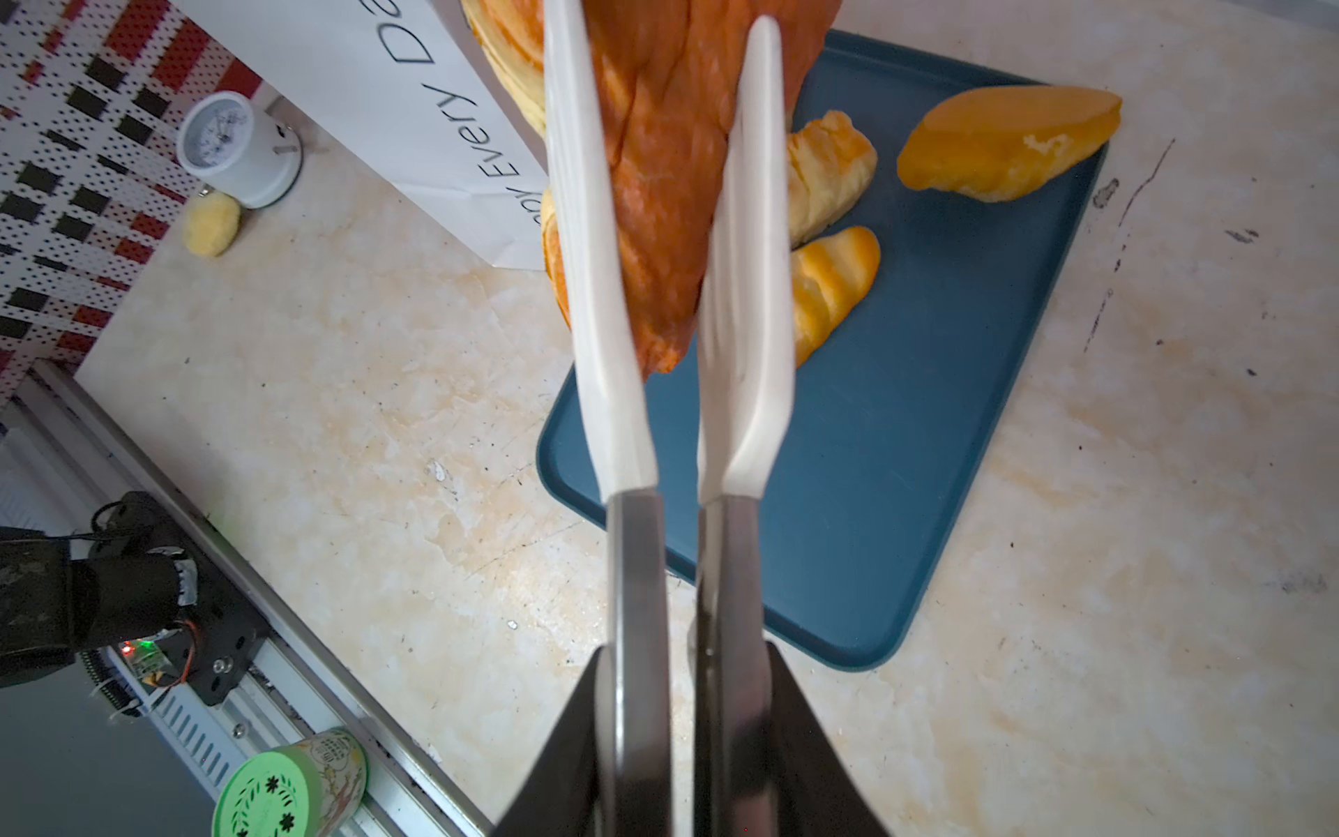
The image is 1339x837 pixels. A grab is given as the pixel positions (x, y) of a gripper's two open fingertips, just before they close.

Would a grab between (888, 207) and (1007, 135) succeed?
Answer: No

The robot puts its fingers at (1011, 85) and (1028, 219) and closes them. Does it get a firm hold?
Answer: Yes

